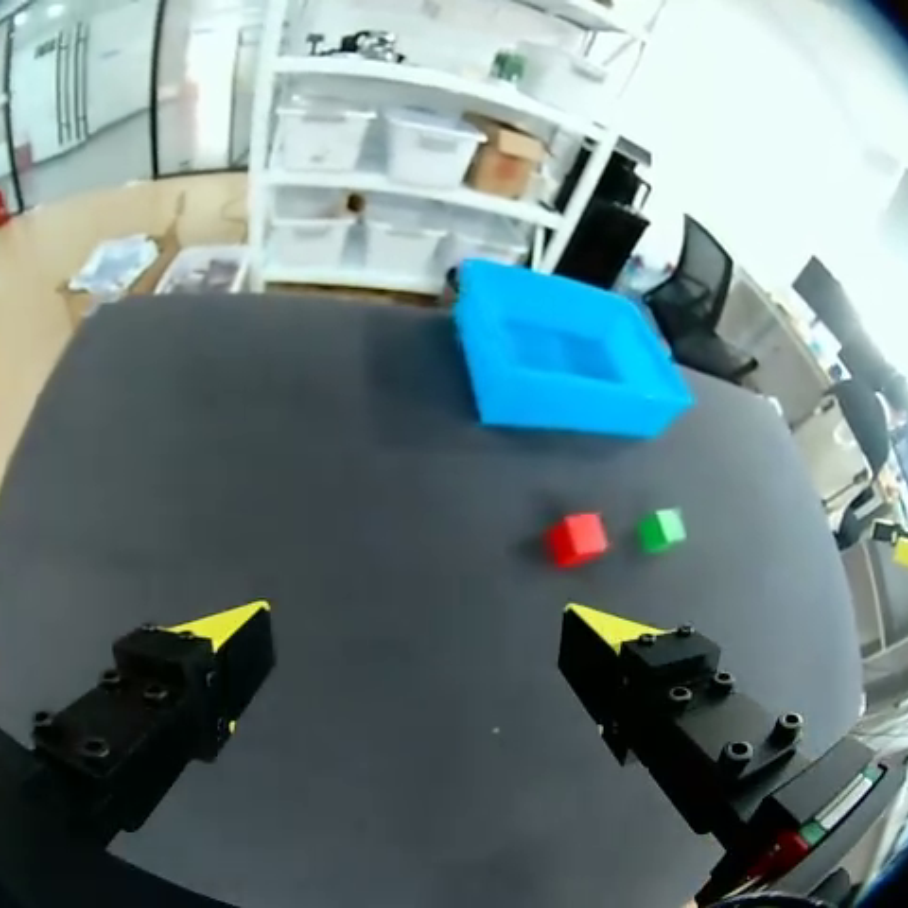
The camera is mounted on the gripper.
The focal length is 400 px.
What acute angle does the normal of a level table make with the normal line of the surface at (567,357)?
~2 degrees
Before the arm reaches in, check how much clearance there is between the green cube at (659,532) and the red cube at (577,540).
~67 millimetres
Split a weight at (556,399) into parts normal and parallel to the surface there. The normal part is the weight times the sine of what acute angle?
~4 degrees
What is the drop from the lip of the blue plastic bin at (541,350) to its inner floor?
~68 millimetres
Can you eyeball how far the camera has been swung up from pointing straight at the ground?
~39 degrees
